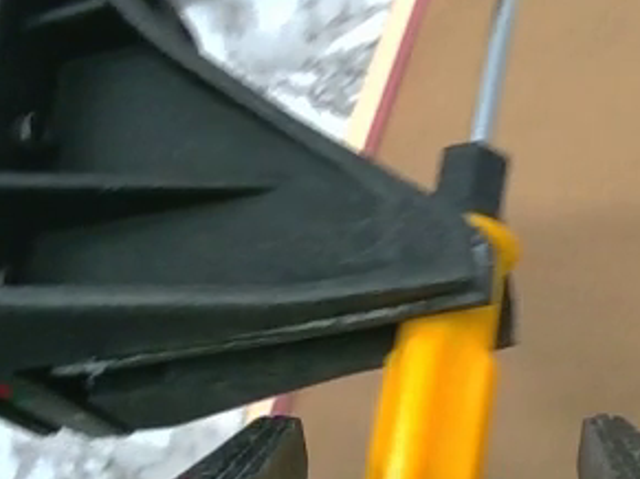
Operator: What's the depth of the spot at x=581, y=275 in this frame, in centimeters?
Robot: 32.0 centimeters
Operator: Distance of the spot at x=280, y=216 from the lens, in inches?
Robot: 5.6 inches
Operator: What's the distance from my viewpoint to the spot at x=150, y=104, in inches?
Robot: 6.3 inches
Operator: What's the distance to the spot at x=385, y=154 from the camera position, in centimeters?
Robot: 41.8 centimeters
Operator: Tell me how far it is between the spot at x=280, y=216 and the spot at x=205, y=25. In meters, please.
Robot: 0.479 meters
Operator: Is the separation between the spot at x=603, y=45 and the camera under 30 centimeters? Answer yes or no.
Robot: no
